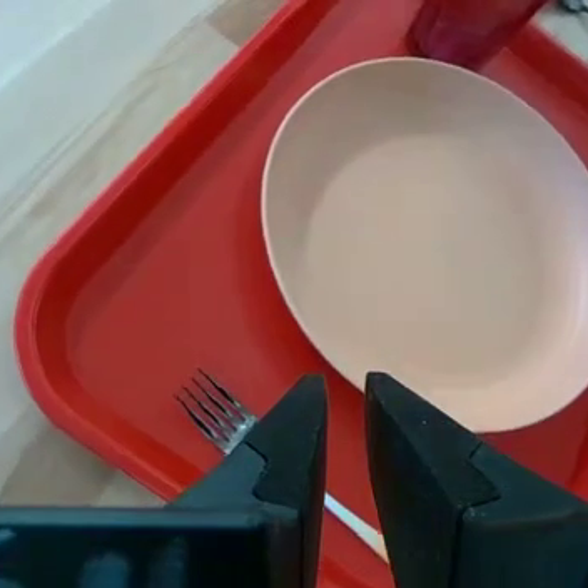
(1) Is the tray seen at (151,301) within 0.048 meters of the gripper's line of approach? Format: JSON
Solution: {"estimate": false}
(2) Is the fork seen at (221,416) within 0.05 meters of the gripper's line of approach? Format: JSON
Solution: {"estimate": false}
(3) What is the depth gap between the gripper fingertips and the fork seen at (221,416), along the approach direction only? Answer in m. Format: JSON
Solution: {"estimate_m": 0.163}
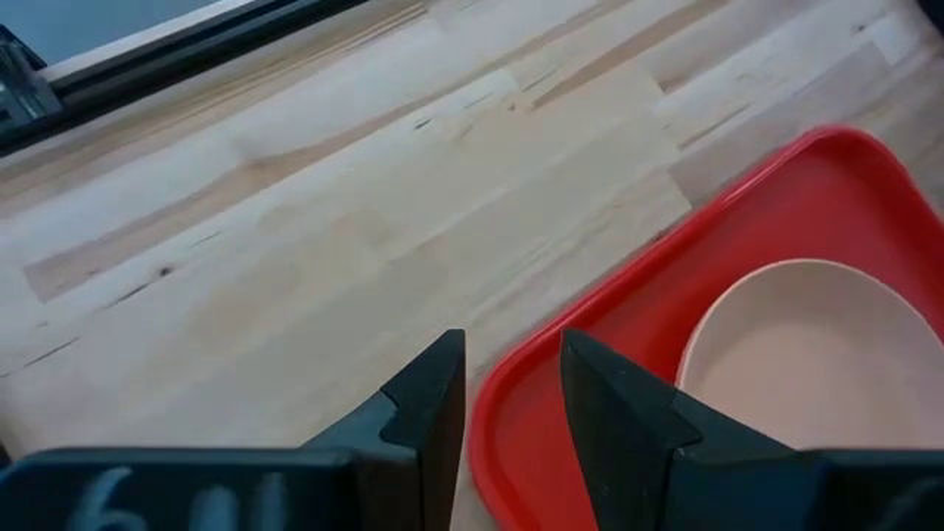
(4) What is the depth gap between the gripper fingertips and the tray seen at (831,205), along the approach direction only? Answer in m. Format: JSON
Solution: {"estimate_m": 0.318}
